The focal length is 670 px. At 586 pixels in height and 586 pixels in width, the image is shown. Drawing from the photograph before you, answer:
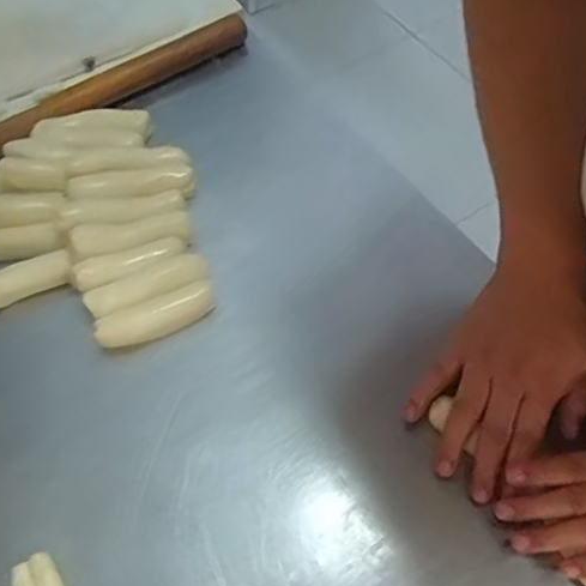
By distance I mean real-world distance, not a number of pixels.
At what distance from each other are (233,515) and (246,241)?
24.8 centimetres

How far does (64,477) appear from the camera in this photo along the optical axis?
0.503 m

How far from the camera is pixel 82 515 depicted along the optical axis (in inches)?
19.07

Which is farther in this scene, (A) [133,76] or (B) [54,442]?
(A) [133,76]

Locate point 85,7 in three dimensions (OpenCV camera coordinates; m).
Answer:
(-0.240, -0.328, 0.789)

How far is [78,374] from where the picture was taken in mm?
552

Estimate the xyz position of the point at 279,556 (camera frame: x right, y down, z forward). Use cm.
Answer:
(-1.0, 19.1, 47.8)

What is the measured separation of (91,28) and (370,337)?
1.623 feet

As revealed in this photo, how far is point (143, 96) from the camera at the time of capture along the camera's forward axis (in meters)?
0.724

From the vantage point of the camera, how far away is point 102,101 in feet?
2.302

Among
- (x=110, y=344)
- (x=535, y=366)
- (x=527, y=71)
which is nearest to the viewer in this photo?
(x=527, y=71)

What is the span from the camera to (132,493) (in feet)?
1.632

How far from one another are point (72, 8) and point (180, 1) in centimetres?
12.4

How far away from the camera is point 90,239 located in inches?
22.70

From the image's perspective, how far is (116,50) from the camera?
2.397ft

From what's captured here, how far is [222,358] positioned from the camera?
55.8cm

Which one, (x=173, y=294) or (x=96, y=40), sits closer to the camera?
(x=173, y=294)

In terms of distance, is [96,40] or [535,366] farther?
[96,40]

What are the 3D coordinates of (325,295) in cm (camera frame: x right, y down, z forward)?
(2.8, 0.3, 59.0)

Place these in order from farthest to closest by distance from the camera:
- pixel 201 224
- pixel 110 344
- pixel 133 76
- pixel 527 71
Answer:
pixel 133 76 > pixel 201 224 > pixel 110 344 > pixel 527 71

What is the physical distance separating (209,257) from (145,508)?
8.84 inches

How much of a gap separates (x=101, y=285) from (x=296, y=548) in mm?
266

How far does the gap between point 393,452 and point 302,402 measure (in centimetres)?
8.1
